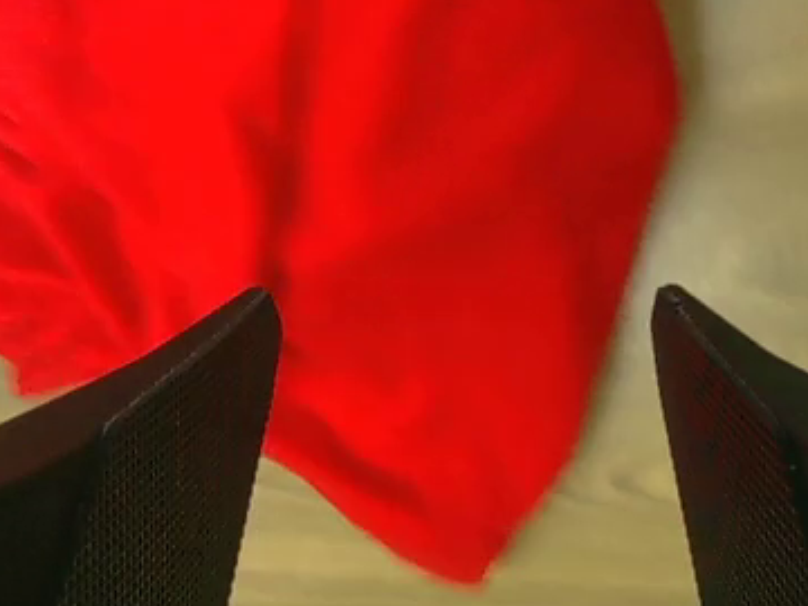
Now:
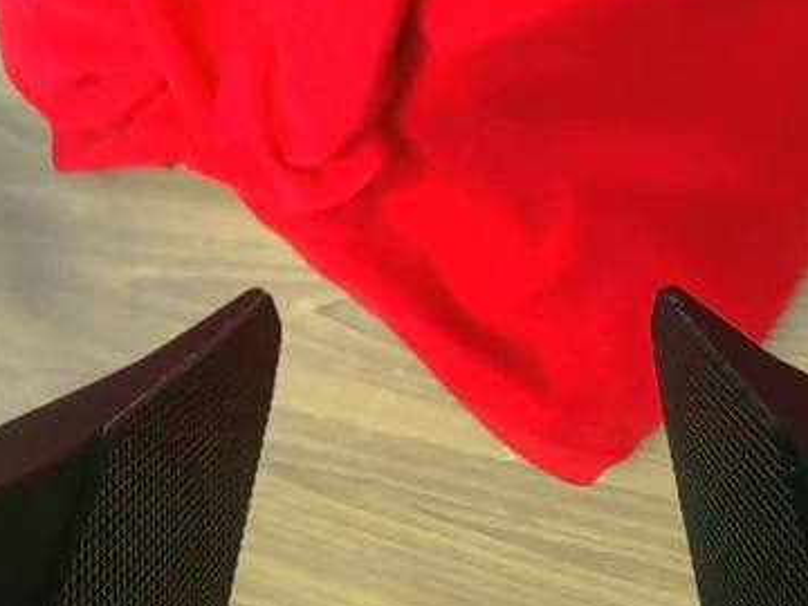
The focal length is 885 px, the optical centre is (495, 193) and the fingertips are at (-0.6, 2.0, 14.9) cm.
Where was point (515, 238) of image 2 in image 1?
[382, 401]
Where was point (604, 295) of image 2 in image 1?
[455, 435]
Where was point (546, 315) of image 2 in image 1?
[418, 454]
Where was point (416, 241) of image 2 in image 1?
[312, 411]
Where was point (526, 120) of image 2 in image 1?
[371, 317]
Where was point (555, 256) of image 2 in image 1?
[413, 412]
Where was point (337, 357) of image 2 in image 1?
[269, 517]
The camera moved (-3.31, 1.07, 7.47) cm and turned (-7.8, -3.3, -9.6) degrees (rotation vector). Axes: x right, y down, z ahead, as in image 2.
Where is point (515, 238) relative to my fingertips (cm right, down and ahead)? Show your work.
In image 1: (382, 401)
Lens distortion: small
Corrected for the turn = (382, 401) rotated by (7.8, 3.3, 9.6) degrees = (413, 260)
Disparity in x = 413 - 515 = -102 px
Pixels from centre = 413 - 495 = -82 px
Depth = (focal length * move right - pixels from centre * move ahead) / disparity = (885 * (-3.31) - (-82) * 7.47) / (-102) = (-2929.35 - (-612.54)) / (-102) = -2316.81 / (-102) = 22.7 cm
Right of the camera = (x - centre x) * depth / focal length = (515 - 495) * 22.7 / 885 = 0.5 cm
Down from the camera = (y - centre y) * depth / focal length = (238 - 193) * 22.7 / 885 = 1.2 cm
Offset = (right, down, depth) - fingertips = (0.5, 1.2, 22.7) - (-0.6, 2.0, 14.9) = (1.1, -0.8, 7.8) cm
Would the fingertips close on that exact spot? no
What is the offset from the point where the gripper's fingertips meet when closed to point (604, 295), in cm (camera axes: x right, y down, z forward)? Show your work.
In image 1: (455, 435)
Lens distortion: small
Corrected for the turn = (455, 435) rotated by (7.8, 3.3, 9.6) degrees = (477, 304)
Disparity in x = 477 - 604 = -127 px
Pixels from centre = 477 - 495 = -18 px
Depth = (focal length * move right - pixels from centre * move ahead) / disparity = (885 * (-3.31) - (-18) * 7.47) / (-127) = (-2929.35 - (-134.46)) / (-127) = -2794.89 / (-127) = 22.0 cm
Right of the camera = (x - centre x) * depth / focal length = (604 - 495) * 22.0 / 885 = 2.7 cm
Down from the camera = (y - centre y) * depth / focal length = (295 - 193) * 22.0 / 885 = 2.5 cm
Offset = (right, down, depth) - fingertips = (2.7, 2.5, 22.0) - (-0.6, 2.0, 14.9) = (3.3, 0.5, 7.1) cm
Would the fingertips close on that exact spot? no
